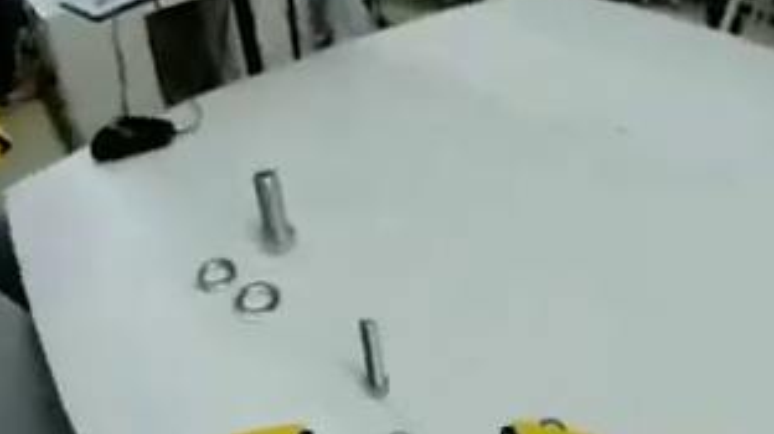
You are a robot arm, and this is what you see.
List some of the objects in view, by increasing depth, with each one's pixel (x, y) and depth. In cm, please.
1. metal bolt: [375, 373], 29.0 cm
2. metal washer: [256, 296], 37.2 cm
3. metal washer: [214, 276], 39.3 cm
4. metal bolt: [276, 229], 40.6 cm
5. black computer mouse: [130, 135], 57.3 cm

